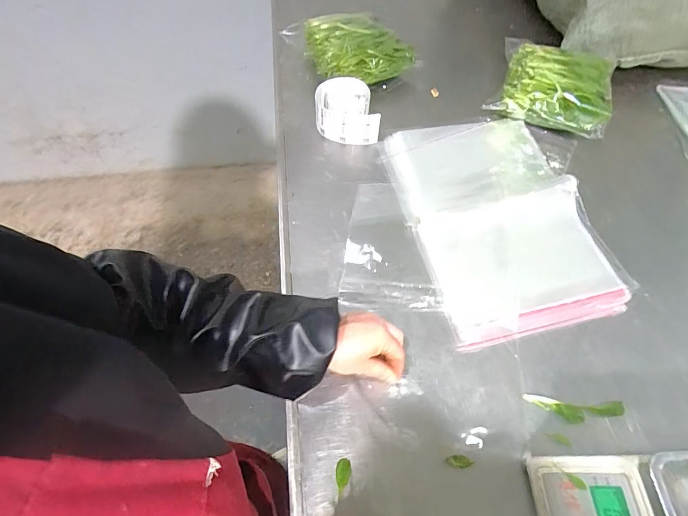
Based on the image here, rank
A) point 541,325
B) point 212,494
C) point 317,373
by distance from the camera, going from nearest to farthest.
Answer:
point 212,494 < point 317,373 < point 541,325

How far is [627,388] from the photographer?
0.464 meters

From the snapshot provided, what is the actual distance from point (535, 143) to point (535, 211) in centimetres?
20.0

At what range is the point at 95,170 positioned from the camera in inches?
57.91

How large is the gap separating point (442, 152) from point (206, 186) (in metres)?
1.140

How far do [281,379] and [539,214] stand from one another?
1.448 ft

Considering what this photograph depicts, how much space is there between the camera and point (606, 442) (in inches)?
17.08

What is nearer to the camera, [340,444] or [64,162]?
[340,444]

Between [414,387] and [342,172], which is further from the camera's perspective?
[342,172]

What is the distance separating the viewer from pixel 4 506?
144 millimetres

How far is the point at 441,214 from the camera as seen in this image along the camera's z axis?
1.856 feet

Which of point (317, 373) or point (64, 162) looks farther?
point (64, 162)

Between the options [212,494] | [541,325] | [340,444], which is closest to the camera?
[212,494]

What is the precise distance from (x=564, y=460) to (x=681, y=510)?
93mm

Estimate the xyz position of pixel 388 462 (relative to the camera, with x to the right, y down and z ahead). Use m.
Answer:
(0.050, 0.233, 0.424)

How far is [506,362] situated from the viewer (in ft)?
1.562

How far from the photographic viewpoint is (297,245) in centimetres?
56.0

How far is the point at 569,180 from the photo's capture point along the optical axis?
0.578m

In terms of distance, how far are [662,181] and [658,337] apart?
0.312m

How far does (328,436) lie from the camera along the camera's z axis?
0.431 m

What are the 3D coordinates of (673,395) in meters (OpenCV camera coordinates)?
(0.407, 0.170, 0.459)

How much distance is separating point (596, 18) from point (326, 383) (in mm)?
783

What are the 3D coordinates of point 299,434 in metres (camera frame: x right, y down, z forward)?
(-0.052, 0.207, 0.434)
